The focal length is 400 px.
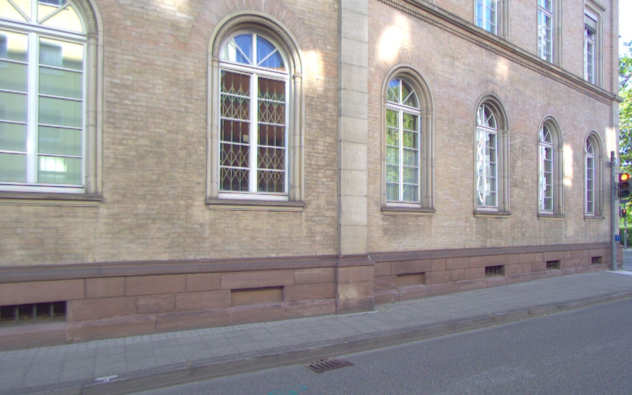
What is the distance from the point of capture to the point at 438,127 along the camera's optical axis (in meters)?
8.93

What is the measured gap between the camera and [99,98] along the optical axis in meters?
5.59

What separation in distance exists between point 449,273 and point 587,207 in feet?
27.3

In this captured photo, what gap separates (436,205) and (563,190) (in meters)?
6.11

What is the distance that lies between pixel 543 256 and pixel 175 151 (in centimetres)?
1027

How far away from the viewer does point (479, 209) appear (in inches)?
377

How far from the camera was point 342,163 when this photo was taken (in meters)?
6.92

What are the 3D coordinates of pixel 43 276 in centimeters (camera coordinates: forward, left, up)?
(513, 332, -94)

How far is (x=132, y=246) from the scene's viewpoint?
561 cm

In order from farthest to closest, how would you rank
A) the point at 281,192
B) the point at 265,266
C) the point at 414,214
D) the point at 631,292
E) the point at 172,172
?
1. the point at 631,292
2. the point at 414,214
3. the point at 281,192
4. the point at 265,266
5. the point at 172,172

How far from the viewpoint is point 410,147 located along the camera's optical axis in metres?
8.89

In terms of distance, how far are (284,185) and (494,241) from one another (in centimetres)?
608

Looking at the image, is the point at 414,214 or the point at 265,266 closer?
the point at 265,266

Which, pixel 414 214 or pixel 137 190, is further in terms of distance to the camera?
pixel 414 214

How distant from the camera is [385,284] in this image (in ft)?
25.3

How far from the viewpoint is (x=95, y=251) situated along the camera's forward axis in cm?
545

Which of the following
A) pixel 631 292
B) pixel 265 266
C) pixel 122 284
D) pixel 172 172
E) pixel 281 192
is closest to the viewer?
pixel 122 284

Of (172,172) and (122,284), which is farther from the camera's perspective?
(172,172)

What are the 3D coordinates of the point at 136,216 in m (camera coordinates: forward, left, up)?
(5.67, 2.43, -0.26)

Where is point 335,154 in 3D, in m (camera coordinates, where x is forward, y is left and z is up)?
(6.99, -0.34, 0.70)

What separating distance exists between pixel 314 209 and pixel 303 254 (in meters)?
0.76

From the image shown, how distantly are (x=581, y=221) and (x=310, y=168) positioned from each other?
1073 cm

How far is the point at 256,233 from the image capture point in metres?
6.37
